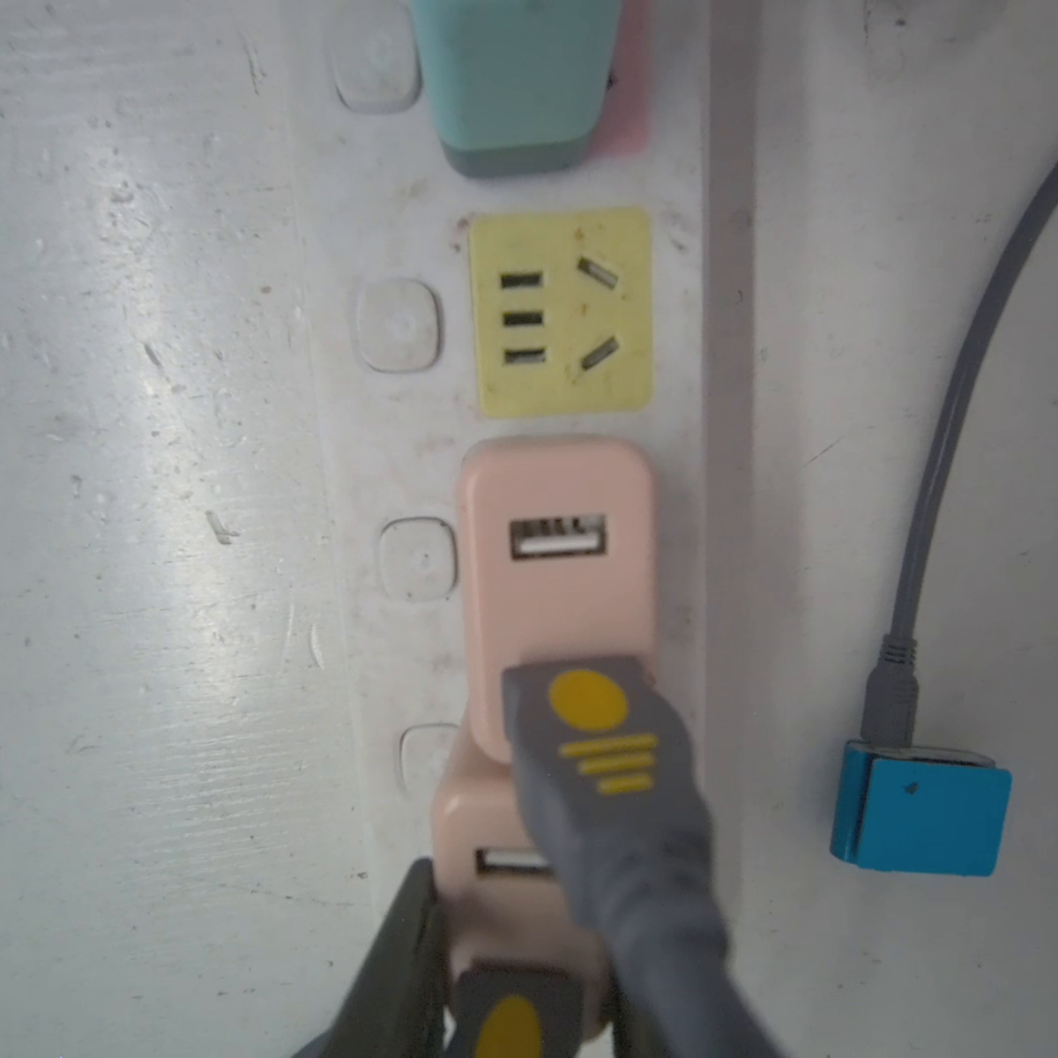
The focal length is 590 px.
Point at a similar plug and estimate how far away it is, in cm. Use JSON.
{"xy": [601, 733], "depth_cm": 6.6}
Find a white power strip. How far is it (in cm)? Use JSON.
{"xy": [678, 320], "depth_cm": 9.5}
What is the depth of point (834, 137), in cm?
14.2
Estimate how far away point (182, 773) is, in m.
0.164
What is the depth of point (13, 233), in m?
0.138
